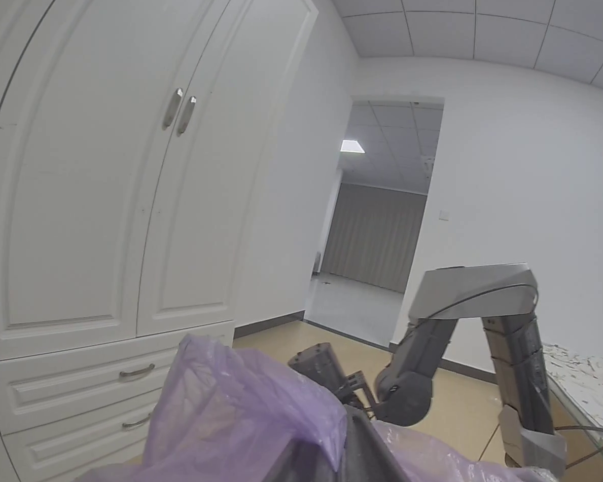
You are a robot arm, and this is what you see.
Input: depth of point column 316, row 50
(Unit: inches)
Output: around 74.2 inches
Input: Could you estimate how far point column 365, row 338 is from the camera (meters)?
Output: around 2.337 meters
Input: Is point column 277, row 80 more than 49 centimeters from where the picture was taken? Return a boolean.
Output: true
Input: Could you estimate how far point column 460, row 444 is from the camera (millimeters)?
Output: around 884 millimeters
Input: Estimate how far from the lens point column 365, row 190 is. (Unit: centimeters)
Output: around 518.8 centimeters
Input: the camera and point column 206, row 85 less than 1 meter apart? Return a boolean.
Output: true
